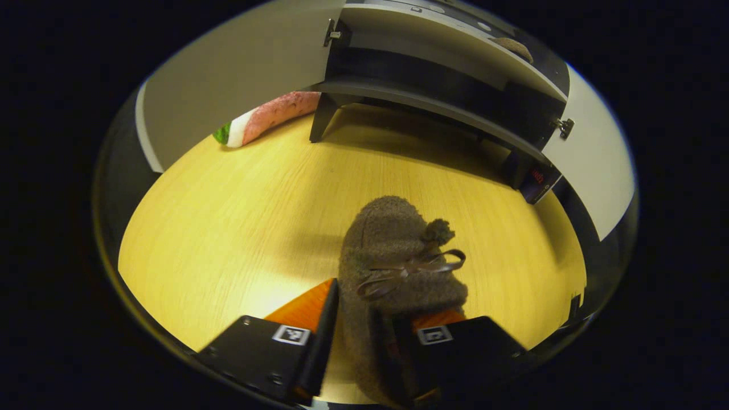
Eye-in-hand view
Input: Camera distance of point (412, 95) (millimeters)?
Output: 218
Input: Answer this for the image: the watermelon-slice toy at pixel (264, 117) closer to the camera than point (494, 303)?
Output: no
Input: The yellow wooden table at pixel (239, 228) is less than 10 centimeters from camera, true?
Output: no
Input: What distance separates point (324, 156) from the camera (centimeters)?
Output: 28.3
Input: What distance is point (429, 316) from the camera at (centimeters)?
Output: 8.4
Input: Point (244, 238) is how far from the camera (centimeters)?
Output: 17.0
